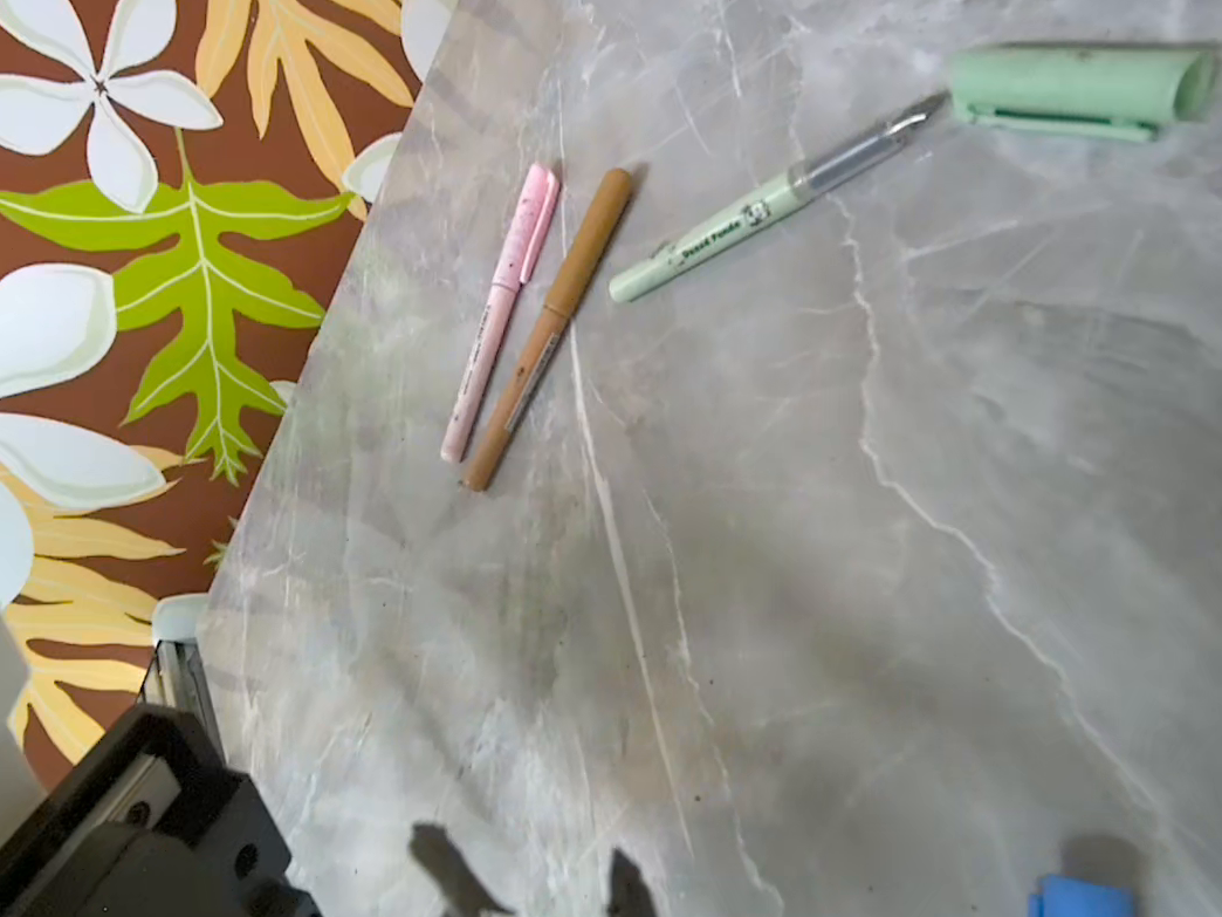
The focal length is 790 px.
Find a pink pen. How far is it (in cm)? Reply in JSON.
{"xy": [534, 216], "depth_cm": 36.7}
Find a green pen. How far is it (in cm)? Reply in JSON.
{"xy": [885, 137], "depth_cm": 22.4}
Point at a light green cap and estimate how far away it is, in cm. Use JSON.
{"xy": [1111, 94], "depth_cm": 17.7}
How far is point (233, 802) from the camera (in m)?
0.169
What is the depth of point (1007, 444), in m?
0.181
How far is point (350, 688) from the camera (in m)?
0.392
